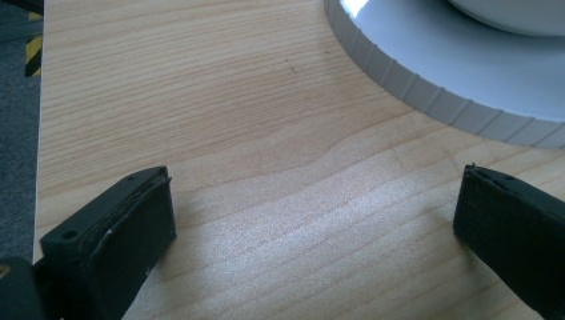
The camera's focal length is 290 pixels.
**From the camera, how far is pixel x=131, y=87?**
0.163 meters

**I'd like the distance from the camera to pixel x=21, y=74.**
0.981 meters

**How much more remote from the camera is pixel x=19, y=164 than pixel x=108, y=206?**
0.763 meters

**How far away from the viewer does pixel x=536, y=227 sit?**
0.070 meters

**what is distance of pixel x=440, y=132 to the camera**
0.155 meters

